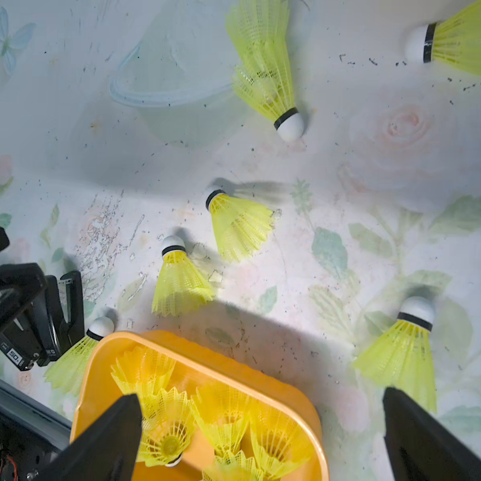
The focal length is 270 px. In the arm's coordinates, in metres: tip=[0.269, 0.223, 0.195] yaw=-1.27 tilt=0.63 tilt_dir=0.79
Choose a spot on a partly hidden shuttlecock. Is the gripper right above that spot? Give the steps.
Partly hidden shuttlecock: at (257, 19)
Going straight down, the gripper lands at: (313, 318)
Gap right in the image ≈ -0.045 m
Gap up in the image ≈ 0.268 m
Image right, in the arm's axes = (cos(yaw), sin(yaw)) = (cos(-1.27), sin(-1.27)) = (0.296, -0.955)
Image up, in the arm's axes = (-sin(yaw), cos(yaw)) = (0.955, 0.296)
Move = gap right * image right + gap up * image up = -0.045 * (0.296, -0.955) + 0.268 * (0.955, 0.296) = (0.243, 0.122) m
New position = tip + move = (0.269, 0.223) + (0.243, 0.122) = (0.512, 0.345) m
Length of the move = sqrt(0.243^2 + 0.122^2) = 0.272 m
Lined up (within 0.02 m)? 0.272 >= 0.02, so no
